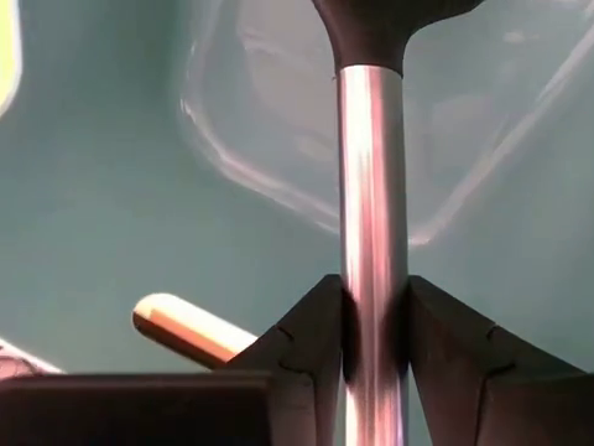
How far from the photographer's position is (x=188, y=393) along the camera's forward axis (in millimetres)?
36

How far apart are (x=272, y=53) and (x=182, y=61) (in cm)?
4.4

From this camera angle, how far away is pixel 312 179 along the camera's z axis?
0.204 metres

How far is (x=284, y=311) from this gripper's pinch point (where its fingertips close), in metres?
0.073

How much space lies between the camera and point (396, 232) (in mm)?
92

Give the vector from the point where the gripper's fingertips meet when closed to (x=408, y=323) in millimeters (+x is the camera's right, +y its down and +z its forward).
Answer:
(5, 3, -17)

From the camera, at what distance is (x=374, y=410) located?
0.294ft

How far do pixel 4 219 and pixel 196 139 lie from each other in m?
0.092

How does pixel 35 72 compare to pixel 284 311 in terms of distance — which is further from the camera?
pixel 284 311

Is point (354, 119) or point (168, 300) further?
point (168, 300)

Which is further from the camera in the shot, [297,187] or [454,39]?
[297,187]

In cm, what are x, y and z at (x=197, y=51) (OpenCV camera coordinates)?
(-4.5, -7.9, 19.0)

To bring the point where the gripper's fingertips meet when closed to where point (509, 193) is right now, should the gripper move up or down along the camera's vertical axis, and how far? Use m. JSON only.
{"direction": "up", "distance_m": 0.033}

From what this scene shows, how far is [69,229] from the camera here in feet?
0.509

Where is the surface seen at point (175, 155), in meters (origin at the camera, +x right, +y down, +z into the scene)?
(-0.058, -0.032, 0.200)

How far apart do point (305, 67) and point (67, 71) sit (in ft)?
0.296

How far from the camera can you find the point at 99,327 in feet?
0.483

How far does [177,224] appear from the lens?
18.3 centimetres

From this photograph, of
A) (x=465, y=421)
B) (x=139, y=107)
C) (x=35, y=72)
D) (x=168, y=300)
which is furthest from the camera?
(x=139, y=107)

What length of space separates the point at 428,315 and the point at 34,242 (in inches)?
5.29

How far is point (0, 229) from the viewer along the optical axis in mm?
139

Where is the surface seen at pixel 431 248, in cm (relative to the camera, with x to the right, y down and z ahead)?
(6.7, 1.3, 19.3)

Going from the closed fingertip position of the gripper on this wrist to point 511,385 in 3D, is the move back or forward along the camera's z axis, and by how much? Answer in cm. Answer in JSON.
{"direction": "back", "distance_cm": 5.9}

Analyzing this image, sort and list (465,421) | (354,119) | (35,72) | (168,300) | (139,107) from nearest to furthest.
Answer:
(465,421) → (354,119) → (35,72) → (168,300) → (139,107)

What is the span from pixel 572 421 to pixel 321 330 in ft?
0.142

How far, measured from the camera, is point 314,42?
0.171m

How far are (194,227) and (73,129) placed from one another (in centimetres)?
6.0
